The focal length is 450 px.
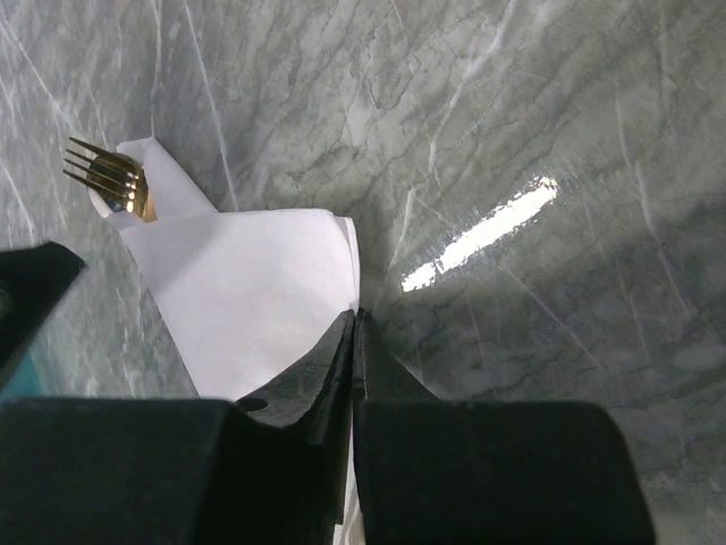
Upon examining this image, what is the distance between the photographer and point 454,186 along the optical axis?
12.4cm

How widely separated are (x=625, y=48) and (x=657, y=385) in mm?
76

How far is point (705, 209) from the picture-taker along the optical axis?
92 mm

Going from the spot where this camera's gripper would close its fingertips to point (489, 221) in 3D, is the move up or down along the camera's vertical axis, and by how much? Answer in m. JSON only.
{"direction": "up", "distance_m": 0.031}

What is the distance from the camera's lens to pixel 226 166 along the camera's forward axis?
0.182 meters

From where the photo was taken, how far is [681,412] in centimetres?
10.1

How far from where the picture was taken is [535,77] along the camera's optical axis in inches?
4.20

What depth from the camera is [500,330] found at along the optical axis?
0.406ft

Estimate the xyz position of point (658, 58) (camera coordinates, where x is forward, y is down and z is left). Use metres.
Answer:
(0.092, -0.044, -0.060)

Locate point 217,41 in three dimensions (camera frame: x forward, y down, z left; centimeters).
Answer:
(17.2, -8.9, 6.0)

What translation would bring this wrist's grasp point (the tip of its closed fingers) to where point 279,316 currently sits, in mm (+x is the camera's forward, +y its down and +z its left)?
(24, 0, 31)

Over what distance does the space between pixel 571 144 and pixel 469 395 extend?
0.075 m

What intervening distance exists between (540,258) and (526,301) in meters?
0.012

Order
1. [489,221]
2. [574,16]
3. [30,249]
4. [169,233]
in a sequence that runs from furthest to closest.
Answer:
[169,233] → [30,249] → [489,221] → [574,16]

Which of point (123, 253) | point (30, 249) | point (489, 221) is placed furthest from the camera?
point (123, 253)

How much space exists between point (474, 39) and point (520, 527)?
115 mm

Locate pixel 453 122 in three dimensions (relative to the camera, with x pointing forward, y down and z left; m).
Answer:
(0.121, -0.040, -0.022)

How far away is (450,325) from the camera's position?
133 millimetres

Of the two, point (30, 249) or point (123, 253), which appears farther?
point (123, 253)

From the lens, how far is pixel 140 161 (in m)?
0.205

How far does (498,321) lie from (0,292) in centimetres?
16.2

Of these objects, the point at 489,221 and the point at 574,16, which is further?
the point at 489,221

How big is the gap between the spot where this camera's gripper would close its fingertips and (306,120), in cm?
7.1

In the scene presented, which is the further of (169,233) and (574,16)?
(169,233)

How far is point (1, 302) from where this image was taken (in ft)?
0.485

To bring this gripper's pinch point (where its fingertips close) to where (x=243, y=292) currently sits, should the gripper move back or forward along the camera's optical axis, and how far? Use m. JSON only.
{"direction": "forward", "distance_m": 0.034}

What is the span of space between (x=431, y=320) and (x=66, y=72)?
0.261m
